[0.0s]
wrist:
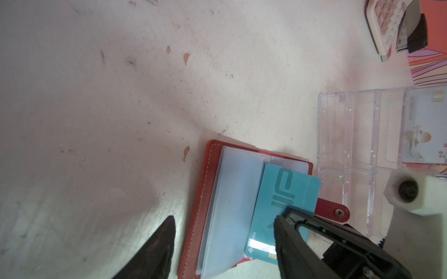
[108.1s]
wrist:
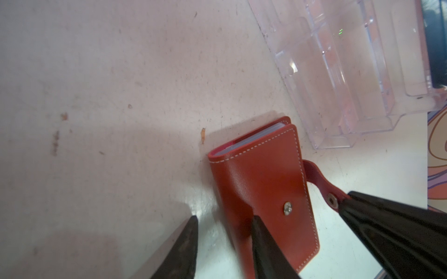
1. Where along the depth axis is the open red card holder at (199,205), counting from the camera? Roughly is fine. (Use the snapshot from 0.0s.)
12cm.
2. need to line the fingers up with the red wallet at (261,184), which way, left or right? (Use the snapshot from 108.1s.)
Right.
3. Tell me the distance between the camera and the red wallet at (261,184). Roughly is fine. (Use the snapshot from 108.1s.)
10cm.
